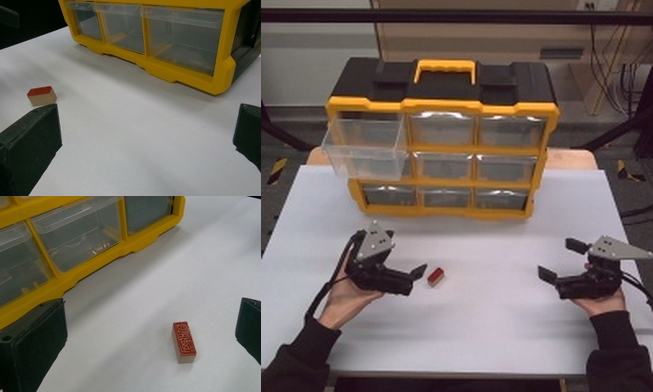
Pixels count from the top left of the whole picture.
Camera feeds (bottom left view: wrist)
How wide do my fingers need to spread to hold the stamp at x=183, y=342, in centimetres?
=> Approximately 1.7 cm.
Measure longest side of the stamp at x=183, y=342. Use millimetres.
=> Approximately 41 mm.
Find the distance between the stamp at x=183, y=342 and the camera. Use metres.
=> Approximately 0.170 m.
